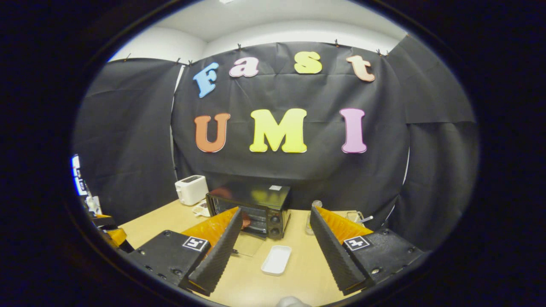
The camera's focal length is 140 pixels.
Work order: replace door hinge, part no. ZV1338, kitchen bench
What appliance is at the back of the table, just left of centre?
Oven
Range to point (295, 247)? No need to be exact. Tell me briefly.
17 inches from the camera.
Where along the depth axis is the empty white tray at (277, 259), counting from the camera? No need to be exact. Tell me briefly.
About 14 inches from the camera.
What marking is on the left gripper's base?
A black and white square marker
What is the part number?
The part number is ZV1338.
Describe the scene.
A fisheye view shows two gripper fingers reaching over a light wooden table. On the table are a dark oven, a white appliance and a small white tray. Behind them, colourful letters spelling "Fast UMI" hang on black cloth.
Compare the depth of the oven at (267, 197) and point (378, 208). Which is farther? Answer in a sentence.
Point (378, 208) is the farther one.
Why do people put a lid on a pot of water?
To make it boil faster
